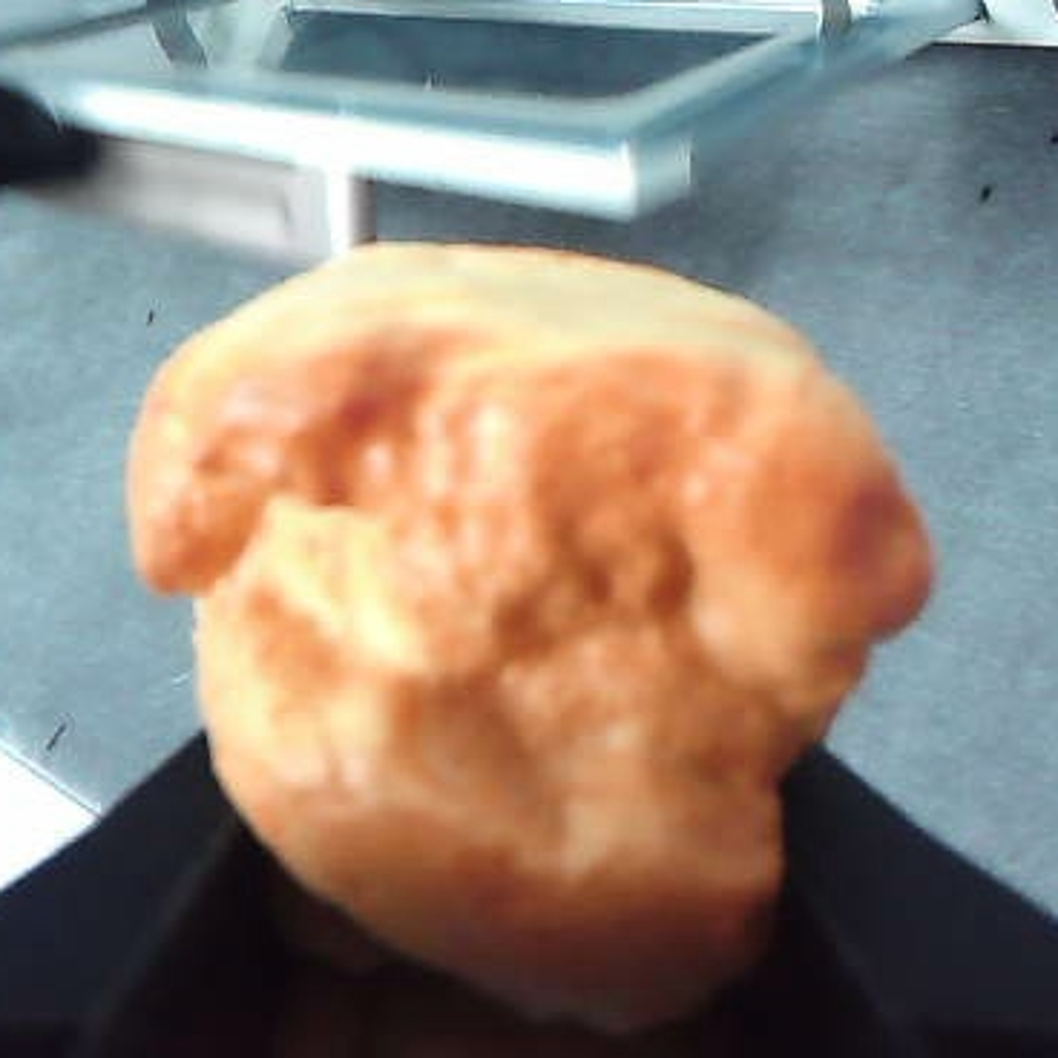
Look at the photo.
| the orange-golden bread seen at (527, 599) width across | 4.7 cm |
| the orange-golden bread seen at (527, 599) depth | 7.3 cm |
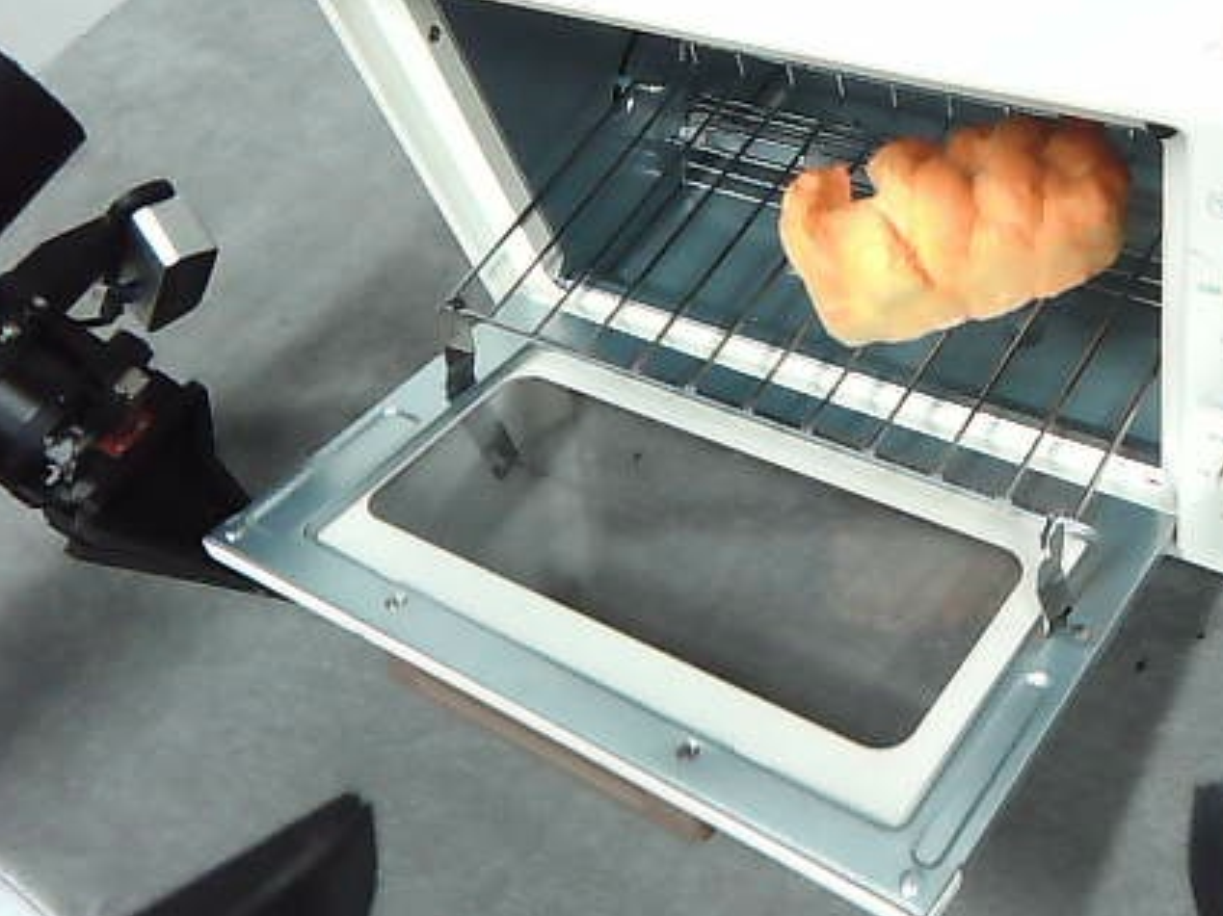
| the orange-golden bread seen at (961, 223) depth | 38.7 cm |
